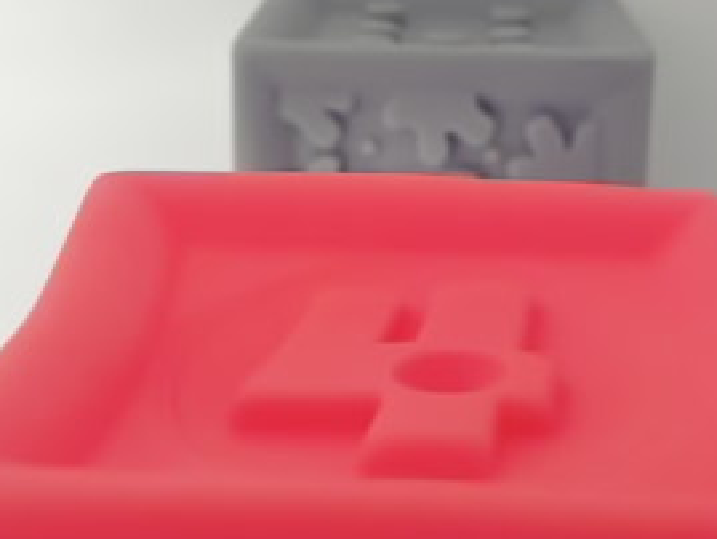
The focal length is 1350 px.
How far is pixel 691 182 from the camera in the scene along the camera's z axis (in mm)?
231

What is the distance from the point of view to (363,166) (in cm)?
18.2

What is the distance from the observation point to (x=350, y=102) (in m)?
0.178

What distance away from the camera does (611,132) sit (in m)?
0.177

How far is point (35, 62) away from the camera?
0.755 ft

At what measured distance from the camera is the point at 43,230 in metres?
0.240

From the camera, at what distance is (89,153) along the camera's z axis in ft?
0.772

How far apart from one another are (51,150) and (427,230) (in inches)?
5.75

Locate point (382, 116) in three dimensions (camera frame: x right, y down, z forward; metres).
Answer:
(0.003, -0.020, 0.178)

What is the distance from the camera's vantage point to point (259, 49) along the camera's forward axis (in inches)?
6.90

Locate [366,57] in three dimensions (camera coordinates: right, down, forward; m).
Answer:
(0.001, -0.028, 0.175)

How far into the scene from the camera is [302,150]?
18.0cm

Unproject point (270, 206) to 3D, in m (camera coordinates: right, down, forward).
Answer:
(-0.007, -0.005, 0.103)
